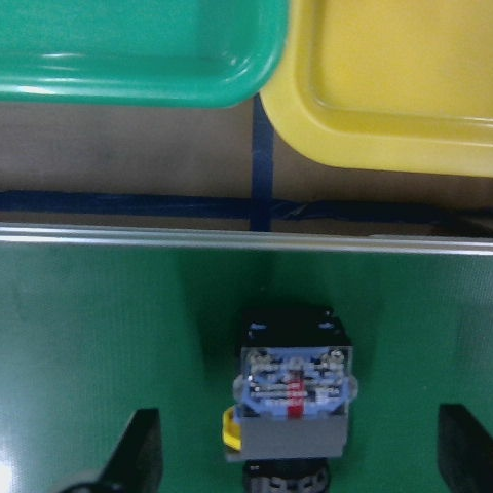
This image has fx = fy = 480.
Compared with the fingertips, the green tray @ column 120, row 51 sits off to the side by 0.07 m left.
To be level with the yellow tray @ column 426, row 86, the gripper must still advance 0.07 m.
The off-center distance of the yellow tray @ column 426, row 86 from the gripper centerline is 0.06 m right.
